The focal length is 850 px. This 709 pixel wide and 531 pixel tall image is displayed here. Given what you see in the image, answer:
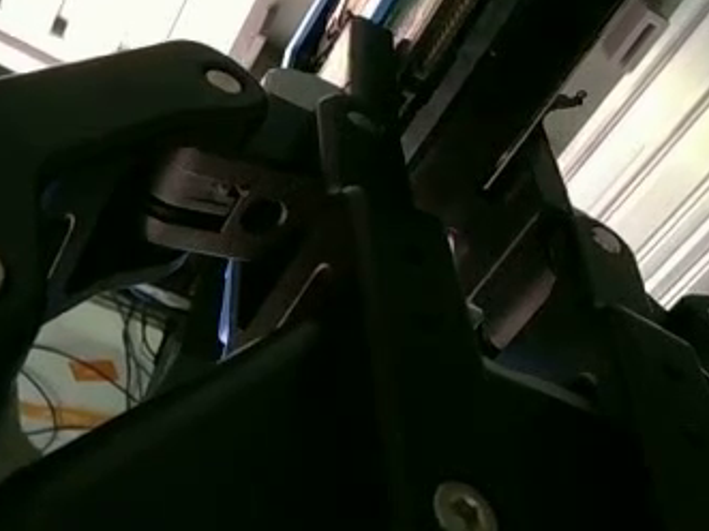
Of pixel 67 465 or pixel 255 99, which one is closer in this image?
pixel 67 465

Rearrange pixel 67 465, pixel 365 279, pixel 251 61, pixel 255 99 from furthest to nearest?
pixel 251 61 > pixel 255 99 > pixel 365 279 > pixel 67 465

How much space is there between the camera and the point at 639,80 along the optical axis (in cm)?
49.2

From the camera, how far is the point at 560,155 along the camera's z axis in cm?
52.2

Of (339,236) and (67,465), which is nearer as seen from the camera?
(67,465)

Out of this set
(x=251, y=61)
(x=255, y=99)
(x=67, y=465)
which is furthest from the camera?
(x=251, y=61)

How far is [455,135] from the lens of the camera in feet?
0.445

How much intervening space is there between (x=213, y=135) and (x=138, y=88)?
0.010 m

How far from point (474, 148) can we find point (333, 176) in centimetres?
4.0

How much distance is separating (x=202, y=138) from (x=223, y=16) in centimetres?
40.9

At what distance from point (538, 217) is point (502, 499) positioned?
6.6 cm

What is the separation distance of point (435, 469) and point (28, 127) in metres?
0.053

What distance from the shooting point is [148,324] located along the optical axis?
5.019 ft

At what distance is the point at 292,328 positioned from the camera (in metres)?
0.089

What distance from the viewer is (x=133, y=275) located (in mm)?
105

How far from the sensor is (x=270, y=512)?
0.229 ft

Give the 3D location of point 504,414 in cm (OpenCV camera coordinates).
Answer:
(1.4, 1.4, 8.2)

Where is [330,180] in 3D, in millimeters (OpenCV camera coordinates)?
(-3, -11, 104)

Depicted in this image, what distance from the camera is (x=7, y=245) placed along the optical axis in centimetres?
7.5

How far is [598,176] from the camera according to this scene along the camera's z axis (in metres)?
0.535

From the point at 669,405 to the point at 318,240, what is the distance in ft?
0.141

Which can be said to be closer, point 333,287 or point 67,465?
point 67,465

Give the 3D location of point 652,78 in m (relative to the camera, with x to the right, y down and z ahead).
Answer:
(0.177, -0.111, 0.490)
